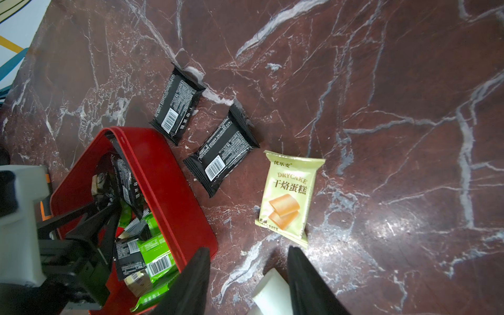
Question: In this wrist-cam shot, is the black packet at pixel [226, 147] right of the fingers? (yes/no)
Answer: no

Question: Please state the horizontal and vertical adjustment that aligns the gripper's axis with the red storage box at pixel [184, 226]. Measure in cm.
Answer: It's 6.9 cm to the left and 6.2 cm down.

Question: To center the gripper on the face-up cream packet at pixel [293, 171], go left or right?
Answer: That's right.

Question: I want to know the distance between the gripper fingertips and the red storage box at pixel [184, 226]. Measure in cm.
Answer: Distance is 11.9 cm.

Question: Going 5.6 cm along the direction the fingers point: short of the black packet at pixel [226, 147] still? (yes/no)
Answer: yes

